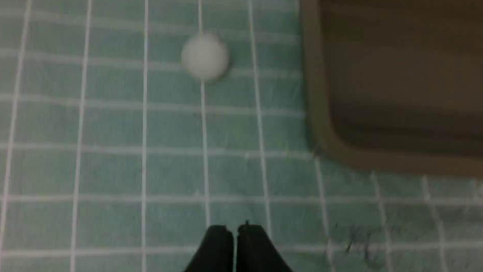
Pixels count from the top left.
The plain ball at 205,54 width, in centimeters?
3.8

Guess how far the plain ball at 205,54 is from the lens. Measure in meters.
0.370

